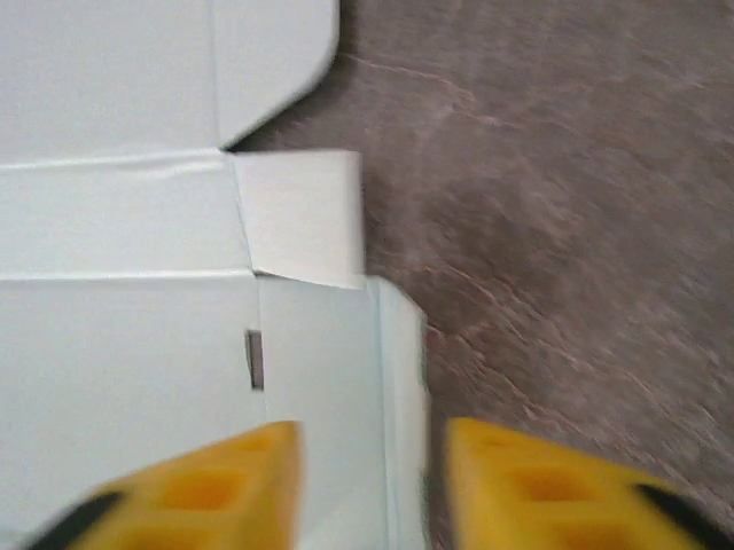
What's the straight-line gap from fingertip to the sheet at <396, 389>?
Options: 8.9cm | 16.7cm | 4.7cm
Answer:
4.7cm
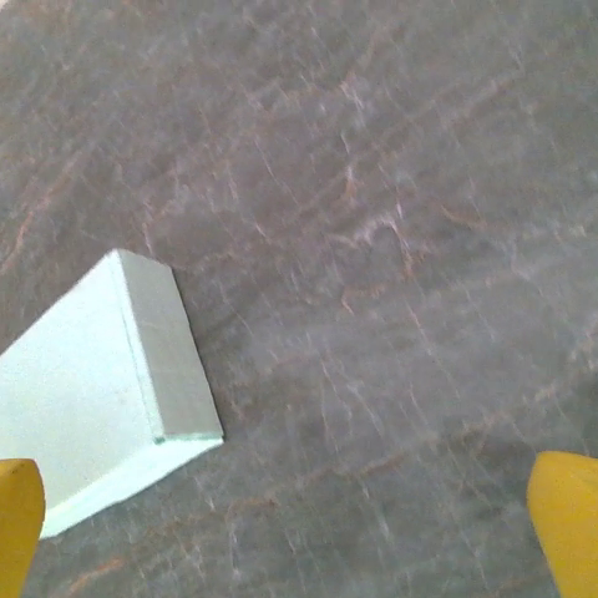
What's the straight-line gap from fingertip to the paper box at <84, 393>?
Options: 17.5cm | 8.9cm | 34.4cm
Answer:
17.5cm
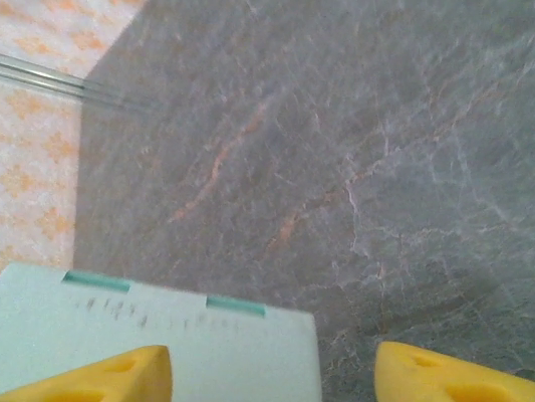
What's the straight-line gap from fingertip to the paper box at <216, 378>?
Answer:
2.0cm
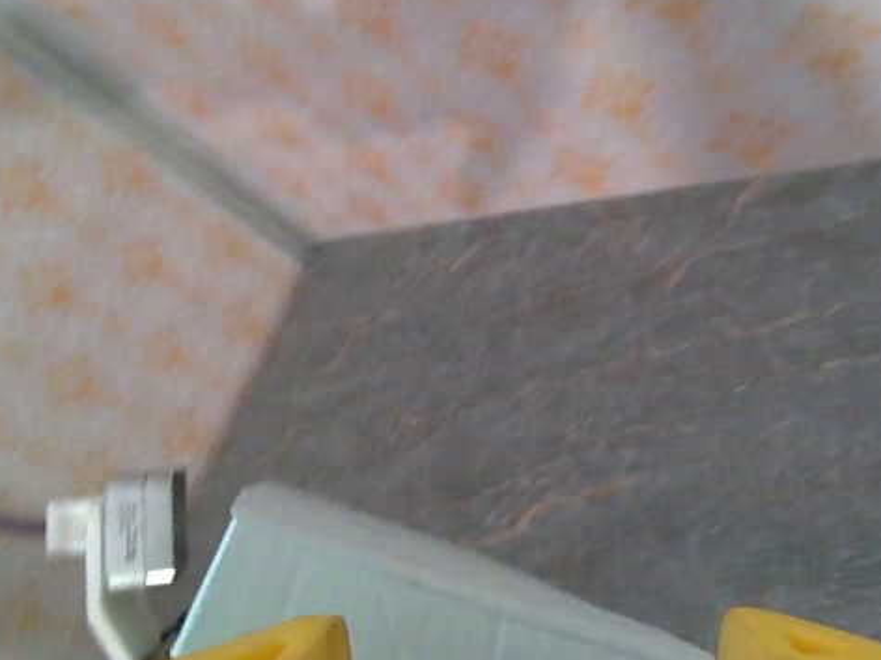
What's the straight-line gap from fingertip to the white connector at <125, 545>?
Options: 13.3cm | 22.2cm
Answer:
22.2cm
